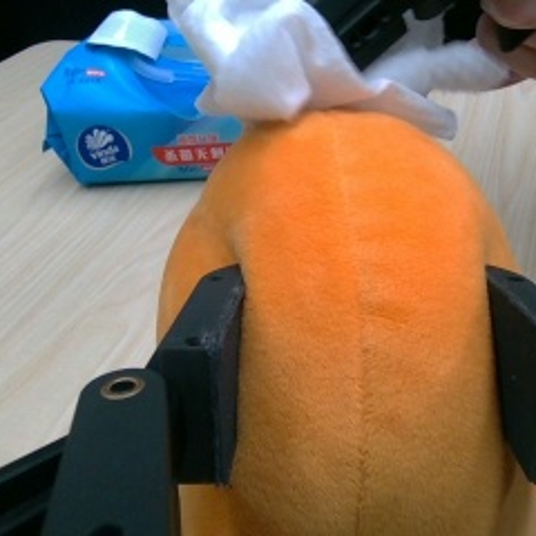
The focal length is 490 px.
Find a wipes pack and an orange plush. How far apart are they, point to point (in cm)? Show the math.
Wipes pack: pixel (130, 135), depth ~ 29.4 cm
Orange plush: pixel (351, 217), depth ~ 9.1 cm
Offset in the image plane ~ 14.0 cm
Depth offset = 29.4 - 9.1 = 20.3 cm
Distance = sqrt(offset in the image plane**2 + depth offset**2) = sqrt(14.0**2 + 20.3**2) = 24.7 cm
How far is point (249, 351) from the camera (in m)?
0.085
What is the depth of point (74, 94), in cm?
28.9
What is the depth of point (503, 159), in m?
0.310
